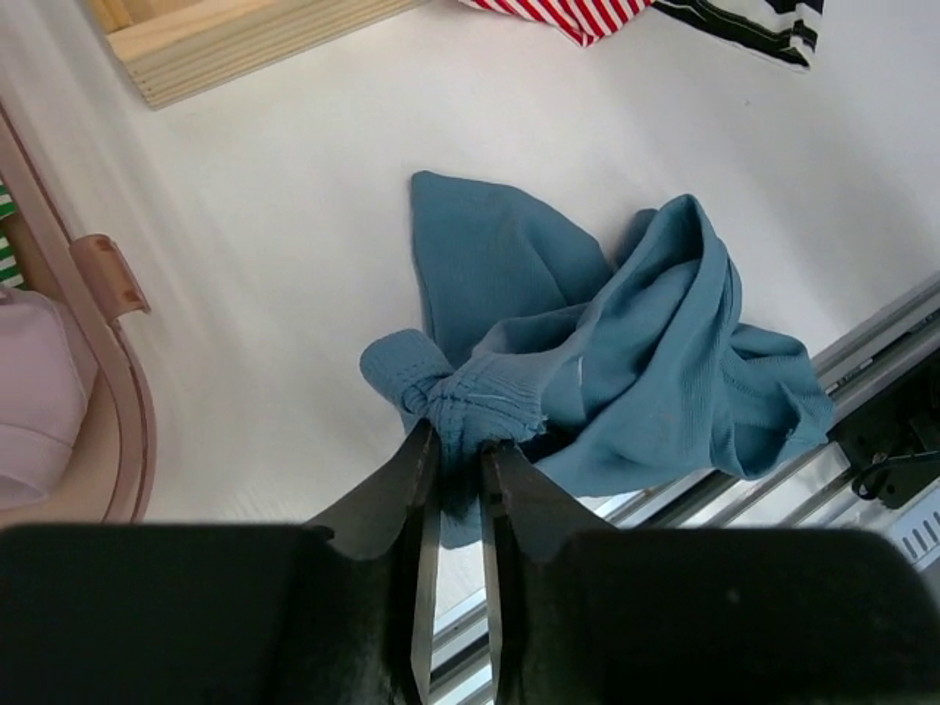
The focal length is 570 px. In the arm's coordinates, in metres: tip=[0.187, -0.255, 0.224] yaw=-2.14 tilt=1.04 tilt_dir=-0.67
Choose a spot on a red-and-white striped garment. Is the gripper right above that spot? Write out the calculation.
Red-and-white striped garment: at (592, 25)
Where the gripper would land: (464, 432)
Offset right in the picture ≈ 0.123 m
Offset up in the picture ≈ 0.298 m
Picture right, in the arm's axes = (cos(yaw), sin(yaw)) = (cos(-2.14), sin(-2.14)) = (-0.539, -0.842)
Picture up, in the arm's axes = (-sin(yaw), cos(yaw)) = (0.842, -0.539)
Move = offset right × picture right + offset up × picture up = 0.123 × (-0.539, -0.842) + 0.298 × (0.842, -0.539) = (0.185, -0.264) m
New position = tip + move = (0.187, -0.255) + (0.185, -0.264) = (0.372, -0.519) m
Distance to move = √(0.185² + (-0.264)²) = 0.322 m
Lined up (within 0.02 m)? 0.322 ≥ 0.02, so no
